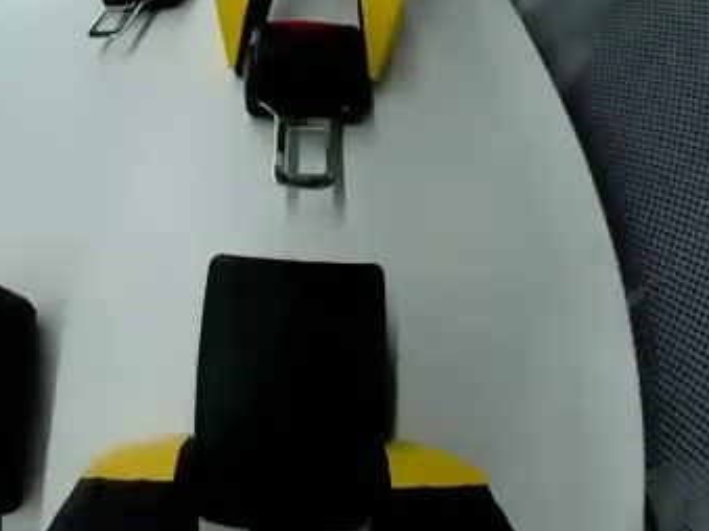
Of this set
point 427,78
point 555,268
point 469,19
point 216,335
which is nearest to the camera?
point 216,335

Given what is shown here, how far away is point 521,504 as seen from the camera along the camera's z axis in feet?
0.421

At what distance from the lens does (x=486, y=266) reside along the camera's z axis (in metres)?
0.162

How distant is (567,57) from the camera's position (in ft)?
0.766

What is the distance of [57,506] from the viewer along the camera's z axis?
3.98 inches

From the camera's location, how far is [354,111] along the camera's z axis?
175mm

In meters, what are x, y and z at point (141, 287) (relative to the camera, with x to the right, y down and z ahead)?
(-0.071, 0.008, 0.136)

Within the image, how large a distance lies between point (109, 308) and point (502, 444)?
140mm

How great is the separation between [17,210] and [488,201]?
0.191 meters

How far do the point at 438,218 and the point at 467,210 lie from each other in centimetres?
1.4

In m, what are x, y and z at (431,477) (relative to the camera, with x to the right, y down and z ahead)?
(0.019, 0.047, 0.091)

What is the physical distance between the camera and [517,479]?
13.2 centimetres

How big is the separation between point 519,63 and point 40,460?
0.285 metres

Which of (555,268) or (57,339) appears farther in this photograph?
(555,268)

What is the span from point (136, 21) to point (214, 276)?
6.92 inches

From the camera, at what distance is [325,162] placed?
169mm

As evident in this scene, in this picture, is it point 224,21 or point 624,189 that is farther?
point 624,189

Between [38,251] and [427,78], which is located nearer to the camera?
[38,251]

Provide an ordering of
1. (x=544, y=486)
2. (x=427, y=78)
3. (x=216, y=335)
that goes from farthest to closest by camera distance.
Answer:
(x=427, y=78) > (x=544, y=486) > (x=216, y=335)

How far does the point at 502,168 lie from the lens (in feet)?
0.600

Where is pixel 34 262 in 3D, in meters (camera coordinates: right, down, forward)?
(-0.116, 0.001, 0.131)

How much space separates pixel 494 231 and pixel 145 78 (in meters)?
0.167

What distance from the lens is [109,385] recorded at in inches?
4.77
